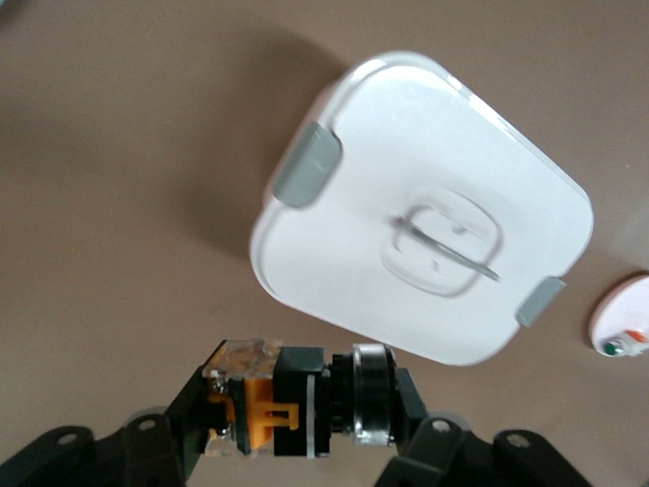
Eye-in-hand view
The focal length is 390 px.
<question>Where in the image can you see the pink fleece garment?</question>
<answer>pink fleece garment not visible</answer>
